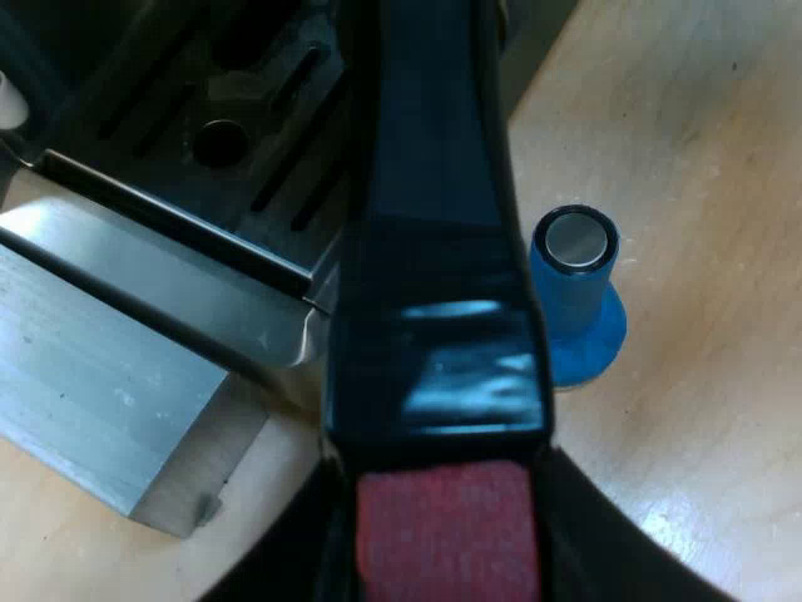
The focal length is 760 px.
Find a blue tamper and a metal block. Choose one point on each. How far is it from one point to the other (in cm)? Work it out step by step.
Blue tamper: pixel (574, 295), depth ≈ 23.3 cm
Metal block: pixel (100, 401), depth ≈ 23.5 cm
Offset across the image ≈ 14.9 cm
Depth offset = 23.5 − 23.3 = 0.2 cm
Total distance = √(offset across the image² + depth offset²) = √(14.9² + 0.2²) = 14.9 cm
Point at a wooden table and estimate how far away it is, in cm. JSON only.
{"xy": [702, 188], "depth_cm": 30.8}
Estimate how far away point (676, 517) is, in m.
0.26
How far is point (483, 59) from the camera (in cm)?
11.1
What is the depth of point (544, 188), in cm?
31.3
